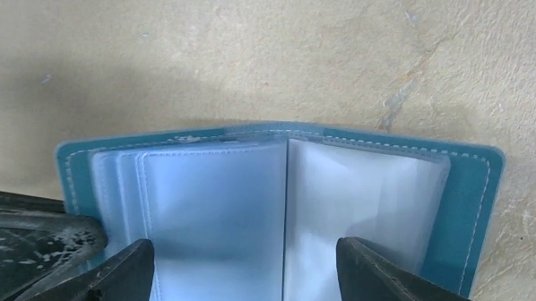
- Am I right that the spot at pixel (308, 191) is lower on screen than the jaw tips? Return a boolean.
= false
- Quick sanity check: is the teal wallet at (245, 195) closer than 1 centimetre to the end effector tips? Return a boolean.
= false
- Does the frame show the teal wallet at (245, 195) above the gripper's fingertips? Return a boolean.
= true
